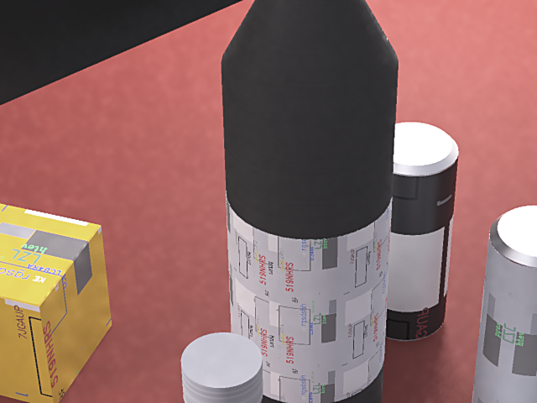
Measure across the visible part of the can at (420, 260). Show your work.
Real span ≈ 13.7 cm
Edges: (417, 339), (427, 124)
Span in pixels = √((427 - 417)² + (339 - 124)²) = 215 px
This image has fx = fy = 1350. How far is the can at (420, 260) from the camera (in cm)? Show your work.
Depth = focal length · real span / span in pixels = 1350 · 13.7 / 215 = 86.0 cm
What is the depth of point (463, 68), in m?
1.119
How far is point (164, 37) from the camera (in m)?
1.168
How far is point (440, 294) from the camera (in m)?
0.833
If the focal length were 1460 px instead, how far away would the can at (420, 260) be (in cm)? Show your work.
Depth = focal length · real span / span in pixels = 1460 · 13.7 / 215 = 93.0 cm
